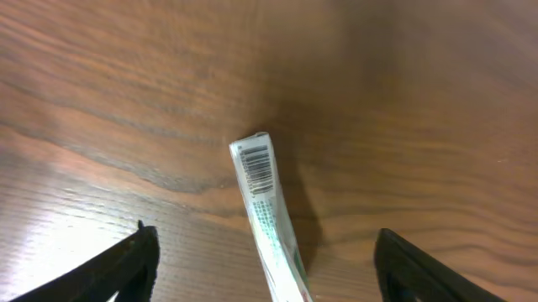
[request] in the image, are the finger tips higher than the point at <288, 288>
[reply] Yes.
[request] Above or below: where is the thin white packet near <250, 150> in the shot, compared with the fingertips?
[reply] The thin white packet near <250, 150> appears above the fingertips in the shot.
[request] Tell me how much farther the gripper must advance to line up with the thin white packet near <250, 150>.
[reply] I'd say 6.8 centimeters.
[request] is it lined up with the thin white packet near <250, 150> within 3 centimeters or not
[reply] yes
